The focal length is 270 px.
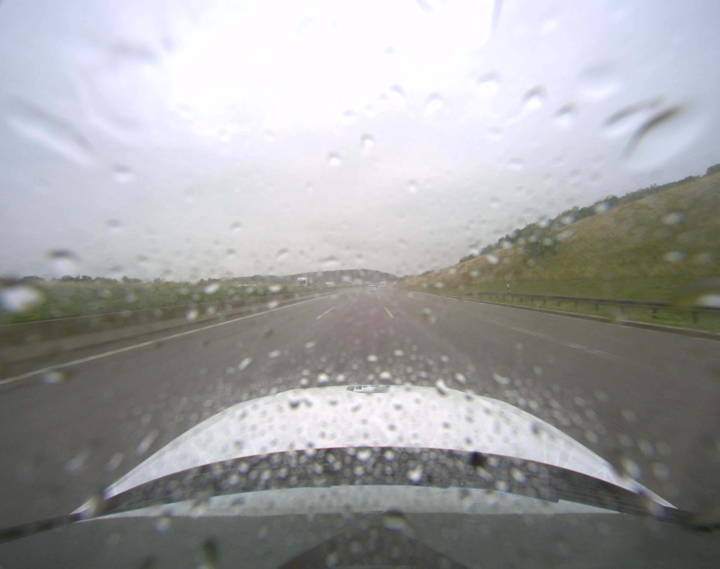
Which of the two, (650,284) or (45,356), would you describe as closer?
(45,356)

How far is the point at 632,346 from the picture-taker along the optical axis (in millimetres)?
6354

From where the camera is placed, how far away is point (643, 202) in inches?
920

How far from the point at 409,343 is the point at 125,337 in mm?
8370

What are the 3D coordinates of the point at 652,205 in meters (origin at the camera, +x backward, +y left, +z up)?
(-21.86, -23.34, 6.20)

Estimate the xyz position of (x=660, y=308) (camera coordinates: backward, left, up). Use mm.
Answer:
(-10219, -11221, -945)

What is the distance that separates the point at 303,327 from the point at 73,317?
20.4 ft

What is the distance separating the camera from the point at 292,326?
10080 millimetres

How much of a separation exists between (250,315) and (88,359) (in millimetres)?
8184

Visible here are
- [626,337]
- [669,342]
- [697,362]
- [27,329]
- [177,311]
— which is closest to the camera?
[697,362]

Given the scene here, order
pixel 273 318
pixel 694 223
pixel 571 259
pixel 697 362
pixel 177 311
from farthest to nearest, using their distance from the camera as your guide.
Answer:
1. pixel 571 259
2. pixel 694 223
3. pixel 273 318
4. pixel 177 311
5. pixel 697 362

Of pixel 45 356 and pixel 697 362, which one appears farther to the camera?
pixel 45 356

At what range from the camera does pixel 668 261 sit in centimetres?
1471

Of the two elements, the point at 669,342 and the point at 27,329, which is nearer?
the point at 27,329

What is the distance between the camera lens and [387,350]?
627cm

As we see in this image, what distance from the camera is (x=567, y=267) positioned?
22.0m

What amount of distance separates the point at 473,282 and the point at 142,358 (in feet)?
127

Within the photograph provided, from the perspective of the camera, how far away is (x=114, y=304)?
8571 millimetres

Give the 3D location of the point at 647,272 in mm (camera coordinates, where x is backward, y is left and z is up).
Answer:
(-14798, -15540, 551)

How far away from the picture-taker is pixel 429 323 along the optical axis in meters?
10.5

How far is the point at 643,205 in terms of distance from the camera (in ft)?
76.4

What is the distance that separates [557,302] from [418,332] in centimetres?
1267

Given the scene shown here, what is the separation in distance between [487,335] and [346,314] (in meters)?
7.67
